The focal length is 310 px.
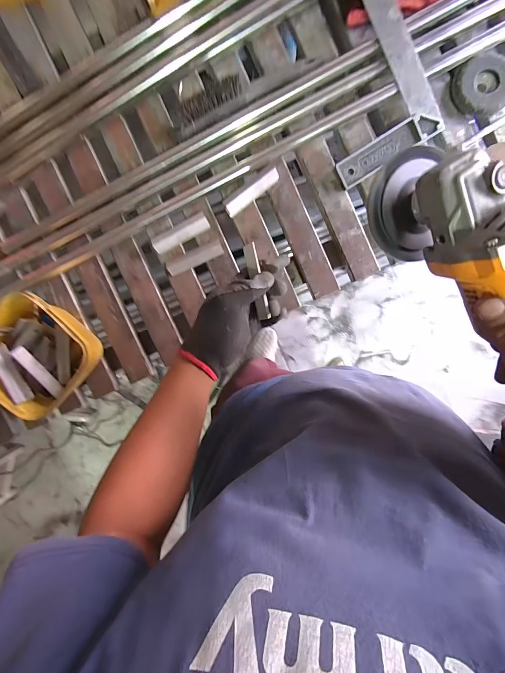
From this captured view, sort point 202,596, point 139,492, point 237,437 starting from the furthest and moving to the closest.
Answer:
point 237,437 > point 139,492 > point 202,596

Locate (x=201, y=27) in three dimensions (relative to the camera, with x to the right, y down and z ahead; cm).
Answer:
(-8.7, -52.2, 52.5)

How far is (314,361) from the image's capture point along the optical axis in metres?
1.435

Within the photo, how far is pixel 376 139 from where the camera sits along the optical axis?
0.524 m

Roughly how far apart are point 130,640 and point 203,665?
0.057 meters

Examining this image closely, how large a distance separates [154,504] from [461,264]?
377 mm

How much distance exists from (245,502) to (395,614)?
0.128 meters

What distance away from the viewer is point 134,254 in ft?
1.863

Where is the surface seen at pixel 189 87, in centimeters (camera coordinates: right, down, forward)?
(-10.9, -43.0, 53.5)

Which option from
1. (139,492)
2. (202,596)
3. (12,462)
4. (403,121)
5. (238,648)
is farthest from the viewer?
(12,462)

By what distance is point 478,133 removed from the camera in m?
0.521

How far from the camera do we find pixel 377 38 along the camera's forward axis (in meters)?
0.483

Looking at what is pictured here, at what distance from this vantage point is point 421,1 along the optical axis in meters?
0.501

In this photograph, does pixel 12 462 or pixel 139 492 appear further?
pixel 12 462

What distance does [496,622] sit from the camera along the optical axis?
17.6 centimetres

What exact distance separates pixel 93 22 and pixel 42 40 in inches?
3.69

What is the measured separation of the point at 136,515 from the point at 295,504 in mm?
186

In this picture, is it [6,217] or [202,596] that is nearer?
[202,596]

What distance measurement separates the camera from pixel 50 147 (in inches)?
21.61

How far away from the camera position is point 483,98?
1.665 ft

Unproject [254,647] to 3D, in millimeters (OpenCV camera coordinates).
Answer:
(1, 166, 166)

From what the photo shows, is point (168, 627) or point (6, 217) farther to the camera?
point (6, 217)

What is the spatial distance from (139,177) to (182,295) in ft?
0.710
